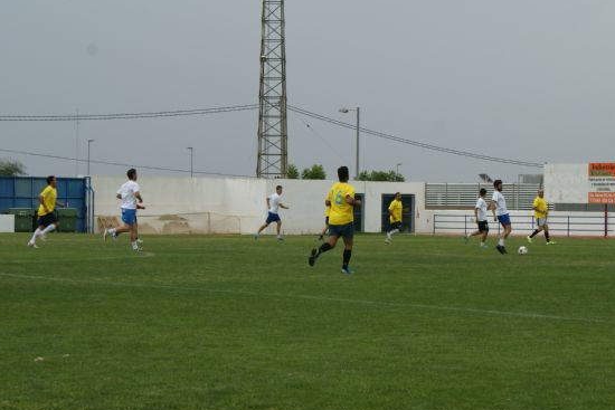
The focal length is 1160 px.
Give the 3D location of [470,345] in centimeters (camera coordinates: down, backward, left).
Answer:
(130, -1065, -150)

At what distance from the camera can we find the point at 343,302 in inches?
594

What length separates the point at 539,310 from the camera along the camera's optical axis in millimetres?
14231

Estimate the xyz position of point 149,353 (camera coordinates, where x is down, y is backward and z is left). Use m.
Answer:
(1.28, -9.92, 1.36)

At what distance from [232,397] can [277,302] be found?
702cm

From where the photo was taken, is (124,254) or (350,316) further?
(124,254)

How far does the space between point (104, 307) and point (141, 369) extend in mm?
4982

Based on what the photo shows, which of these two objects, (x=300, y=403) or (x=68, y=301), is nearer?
(x=300, y=403)

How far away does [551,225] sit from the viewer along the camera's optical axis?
68.5m

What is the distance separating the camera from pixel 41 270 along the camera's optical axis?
20.8m

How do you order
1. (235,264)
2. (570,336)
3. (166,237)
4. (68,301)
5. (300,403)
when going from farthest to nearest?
(166,237)
(235,264)
(68,301)
(570,336)
(300,403)

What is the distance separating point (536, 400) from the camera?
790cm

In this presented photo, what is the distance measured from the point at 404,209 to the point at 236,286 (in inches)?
2213

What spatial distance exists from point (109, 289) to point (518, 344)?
7.60 meters

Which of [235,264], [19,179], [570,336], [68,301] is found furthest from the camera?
[19,179]

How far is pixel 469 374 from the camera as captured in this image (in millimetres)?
8944

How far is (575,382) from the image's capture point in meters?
8.63

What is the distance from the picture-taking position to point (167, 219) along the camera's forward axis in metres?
66.9

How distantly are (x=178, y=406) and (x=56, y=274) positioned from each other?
503 inches

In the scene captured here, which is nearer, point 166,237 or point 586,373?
point 586,373

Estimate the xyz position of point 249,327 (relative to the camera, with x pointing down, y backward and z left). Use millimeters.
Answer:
(1275, -11971, 597)

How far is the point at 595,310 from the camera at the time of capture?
14.3 meters

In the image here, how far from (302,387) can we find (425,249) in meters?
26.9
